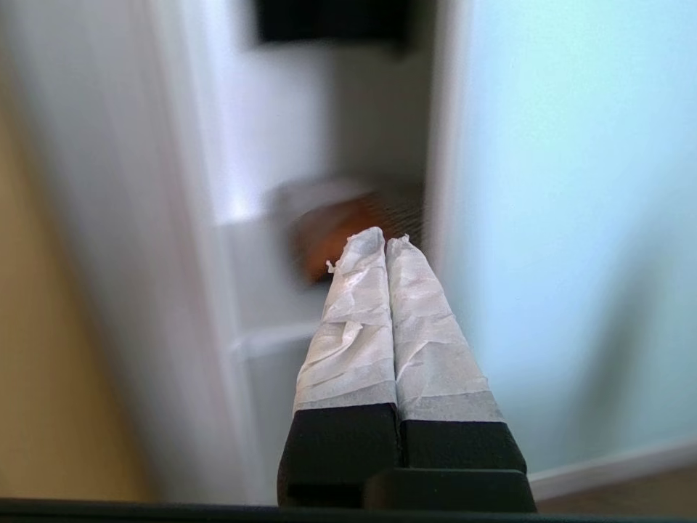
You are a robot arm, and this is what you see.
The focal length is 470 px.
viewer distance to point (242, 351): 78.8cm
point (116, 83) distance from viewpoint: 48.4cm
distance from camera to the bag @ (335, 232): 85.1cm
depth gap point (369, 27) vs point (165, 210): 39.8cm
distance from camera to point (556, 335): 87.5cm
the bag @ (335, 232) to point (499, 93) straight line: 35.6cm
